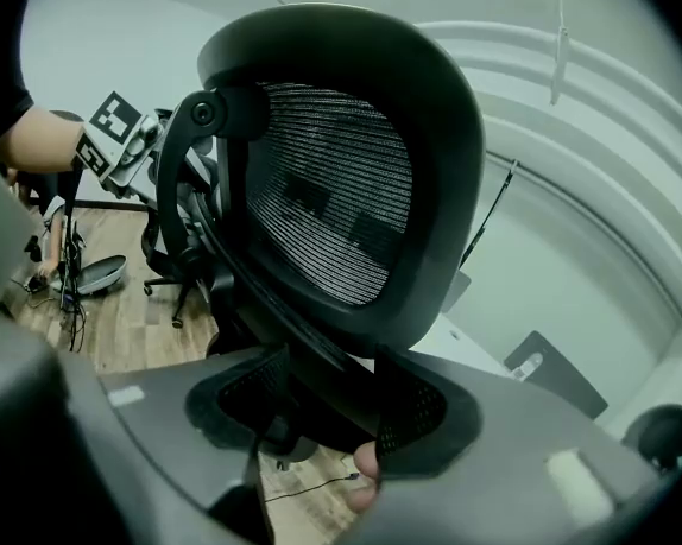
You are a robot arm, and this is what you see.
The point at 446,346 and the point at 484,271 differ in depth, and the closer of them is the point at 446,346.
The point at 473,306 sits 100.0 centimeters from the camera.
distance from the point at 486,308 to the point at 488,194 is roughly 71.3 centimeters
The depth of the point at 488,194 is 88.9 centimeters.
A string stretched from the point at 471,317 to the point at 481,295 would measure 16.1 centimeters.
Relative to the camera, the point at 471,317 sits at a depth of 101.0 centimeters.
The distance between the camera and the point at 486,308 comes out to 94.7 centimeters.
